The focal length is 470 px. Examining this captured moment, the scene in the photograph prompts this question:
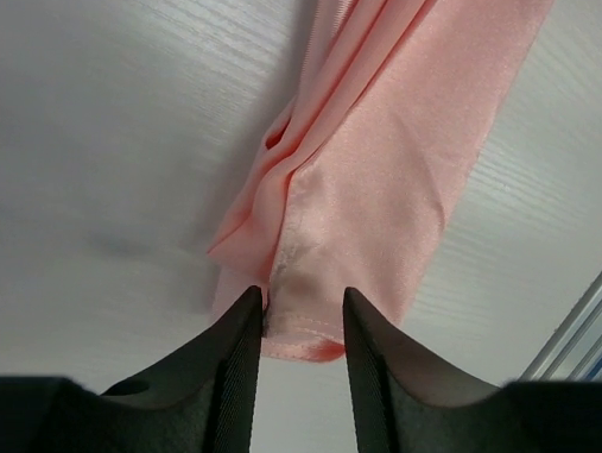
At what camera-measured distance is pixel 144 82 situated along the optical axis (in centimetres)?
13.6

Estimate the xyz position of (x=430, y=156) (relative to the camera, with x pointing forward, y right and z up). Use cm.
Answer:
(16.7, 4.7, 2.5)

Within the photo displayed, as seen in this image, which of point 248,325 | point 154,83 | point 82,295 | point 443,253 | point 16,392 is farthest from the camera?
point 443,253

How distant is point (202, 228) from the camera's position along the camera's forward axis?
16.3 cm

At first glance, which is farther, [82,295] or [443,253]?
[443,253]

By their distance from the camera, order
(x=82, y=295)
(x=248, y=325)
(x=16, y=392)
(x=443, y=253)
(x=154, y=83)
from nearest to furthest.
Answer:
(x=16, y=392)
(x=248, y=325)
(x=154, y=83)
(x=82, y=295)
(x=443, y=253)

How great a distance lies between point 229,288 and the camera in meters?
0.176

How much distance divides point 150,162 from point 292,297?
0.064m

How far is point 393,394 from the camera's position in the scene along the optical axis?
6.8 cm

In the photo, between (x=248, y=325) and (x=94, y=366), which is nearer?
(x=248, y=325)

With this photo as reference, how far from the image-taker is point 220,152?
0.153 meters

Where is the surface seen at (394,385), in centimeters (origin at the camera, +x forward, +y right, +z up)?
(7.2, 1.5, -2.5)

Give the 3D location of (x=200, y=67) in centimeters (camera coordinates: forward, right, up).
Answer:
(13.9, -3.0, 4.7)

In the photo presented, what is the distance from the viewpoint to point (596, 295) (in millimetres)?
280

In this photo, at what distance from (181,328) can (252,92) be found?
0.303ft

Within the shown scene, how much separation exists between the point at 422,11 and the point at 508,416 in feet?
0.452

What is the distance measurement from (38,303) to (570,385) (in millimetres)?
162

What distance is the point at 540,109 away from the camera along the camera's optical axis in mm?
195

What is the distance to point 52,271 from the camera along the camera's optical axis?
15.1 cm

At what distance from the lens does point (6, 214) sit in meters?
0.138

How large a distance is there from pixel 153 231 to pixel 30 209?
0.036m

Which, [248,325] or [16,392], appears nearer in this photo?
[16,392]

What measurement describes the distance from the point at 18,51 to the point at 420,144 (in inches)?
4.87
